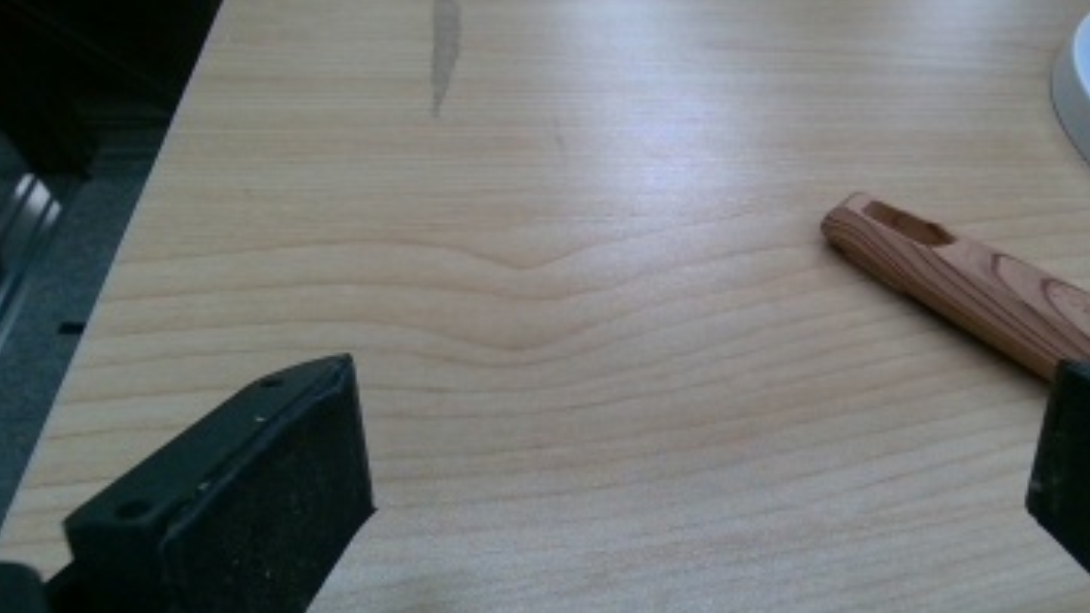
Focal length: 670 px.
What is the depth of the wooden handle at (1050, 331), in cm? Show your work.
True size ≈ 1.9 cm
Edge pixels: (1033, 369), (1071, 287)
Apparent size = √((1071 − 1033)² + (369 − 287)²) = 90 px
Distance from the camera = focal length × true size ÷ apparent size = 670 × 1.9 ÷ 90 = 14.1 cm
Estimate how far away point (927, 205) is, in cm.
18.4
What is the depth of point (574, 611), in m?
0.108
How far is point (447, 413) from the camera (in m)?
0.130
